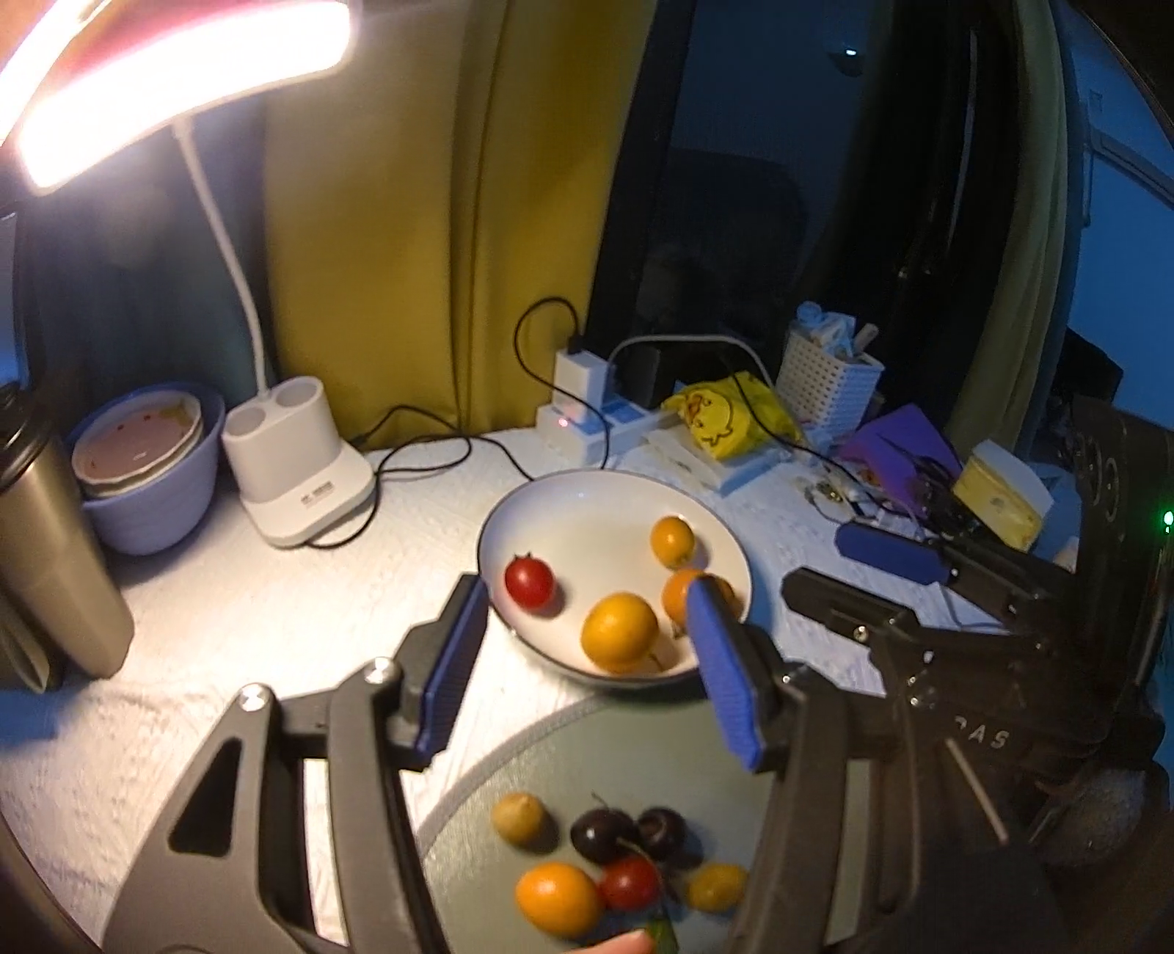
the orange fruit near [621, 627] is the destination; in depth from the camera, the white plate near [585, 521] goes closer
In the camera's frame, moving the red cherry tomato near [527, 577] to where the orange fruit near [621, 627] is takes 5 centimetres right, 2 centimetres down and 4 centimetres back.
Measured along the camera's axes, the move that sends the small yellow fruit near [670, 538] to where the white plate near [585, 521] is comes to 6 centimetres left, 1 centimetre up and 4 centimetres forward.
